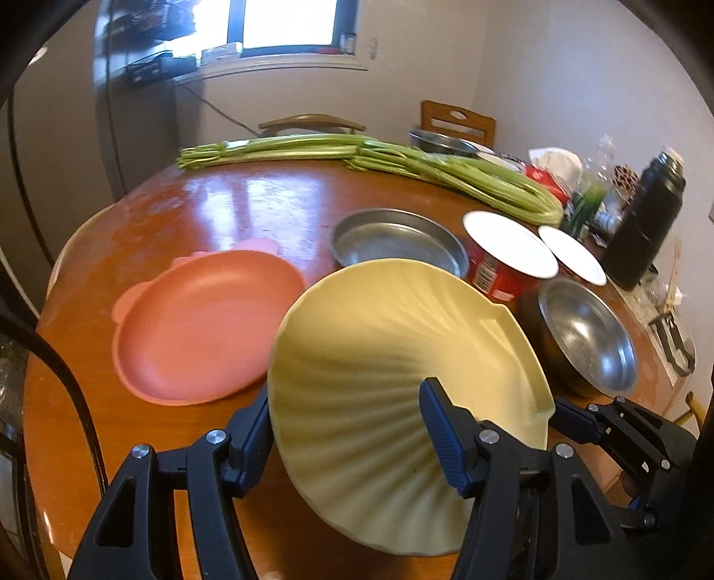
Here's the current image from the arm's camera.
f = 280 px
Prompt: What's the depth of the point at [297, 461] in this frame? In cm, please. Return JSON.
Response: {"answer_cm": 8.6}

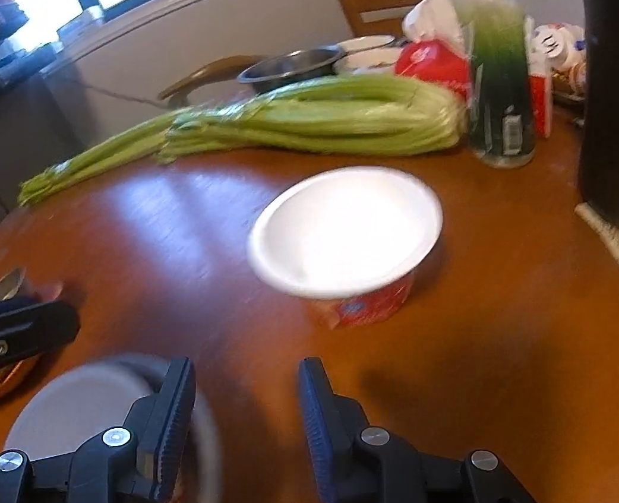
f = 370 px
Prompt: What's the depth of the point at [293, 132] in this frame? In cm, please. Return JSON.
Response: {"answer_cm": 37.3}

